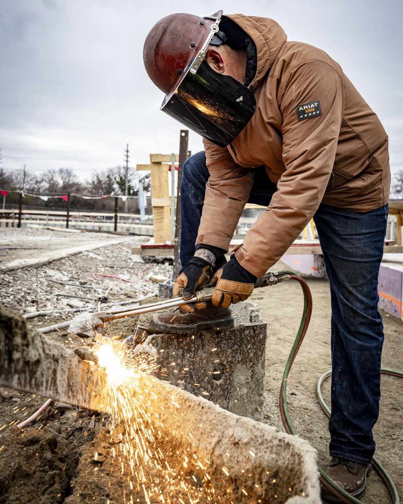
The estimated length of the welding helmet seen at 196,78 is 36 centimetres.
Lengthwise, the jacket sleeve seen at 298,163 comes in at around 55 centimetres.
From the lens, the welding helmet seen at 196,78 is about 124 centimetres away.
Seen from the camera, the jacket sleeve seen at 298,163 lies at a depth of 122 centimetres.
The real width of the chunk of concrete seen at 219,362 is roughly 41 centimetres.
